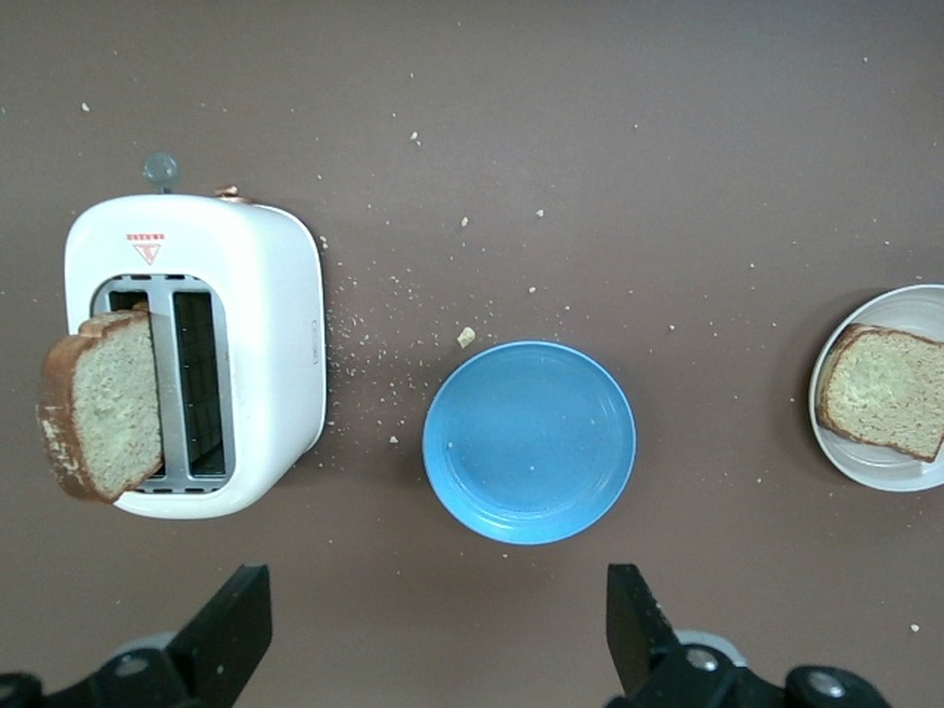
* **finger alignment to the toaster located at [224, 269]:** Left 15 centimetres / up 10 centimetres
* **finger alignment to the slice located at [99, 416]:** Left 21 centimetres / up 2 centimetres
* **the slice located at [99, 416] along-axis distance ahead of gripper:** 16 centimetres
